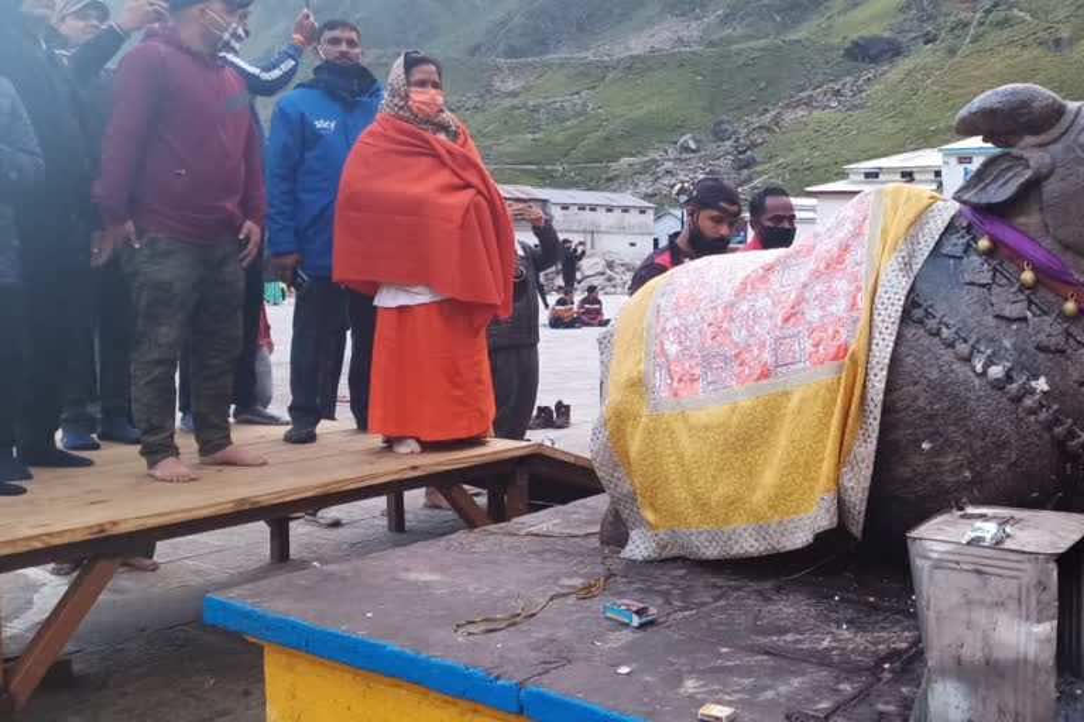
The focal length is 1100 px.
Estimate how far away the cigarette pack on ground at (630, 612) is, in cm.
259.6
